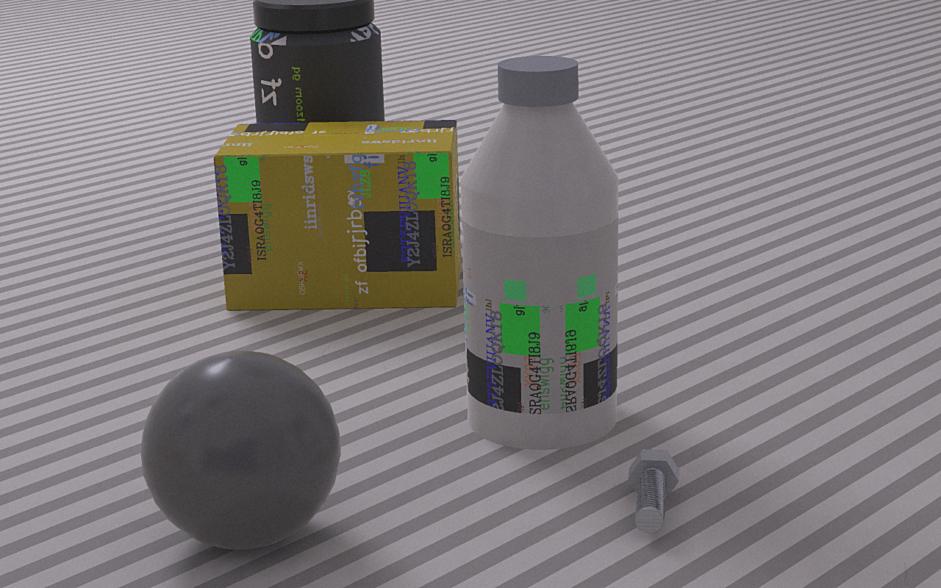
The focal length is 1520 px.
In terms of distance from the camera, by what margin does the bottle at (540, 267) exceed the ball at (240, 450), in inches? Format: JSON
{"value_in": 3.1}
Which is nearer to the camera, would you say: the box at (340, 215) or pixel (320, 453)? Format: JSON
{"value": "pixel (320, 453)"}
depth of the bolt at (652, 486)
(Unit: inches) Format: JSON
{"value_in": 20.7}
Find the distance between the bolt at (652, 486) and the ball at (240, 450). (Unit: inches) Format: JSON
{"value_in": 5.7}
Distance between the bottle at (540, 267) and pixel (523, 48) please
(Unit: inches) Format: JSON
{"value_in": 32.8}
pixel (895, 264) or pixel (52, 61) nearer to camera
Format: JSON
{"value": "pixel (895, 264)"}
How much distance separates the camera from pixel (201, 336), in inches? Format: JSON
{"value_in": 27.9}
